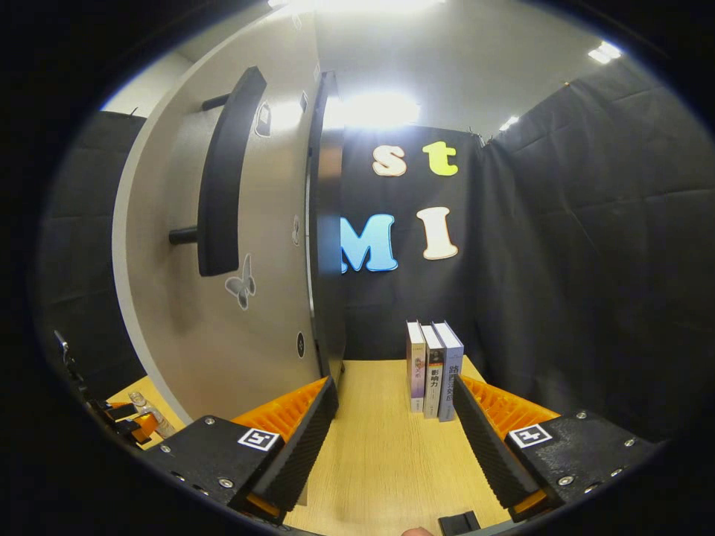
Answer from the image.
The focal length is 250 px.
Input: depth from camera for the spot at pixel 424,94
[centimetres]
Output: I'd say 179.5cm.
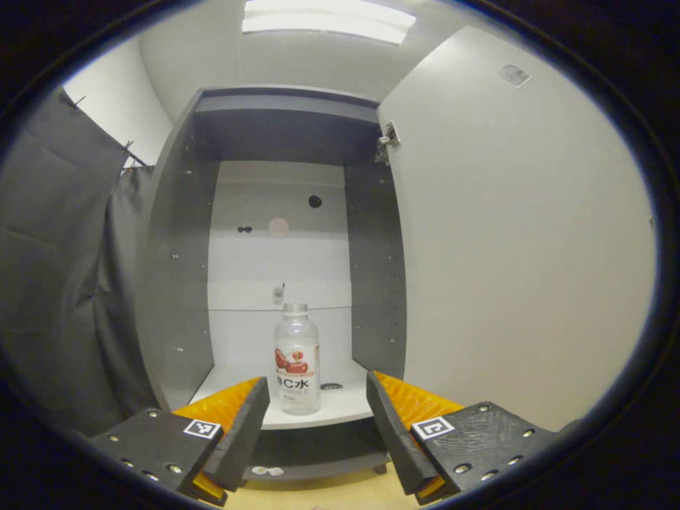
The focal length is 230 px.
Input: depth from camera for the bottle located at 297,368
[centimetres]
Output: I'd say 27.2cm.
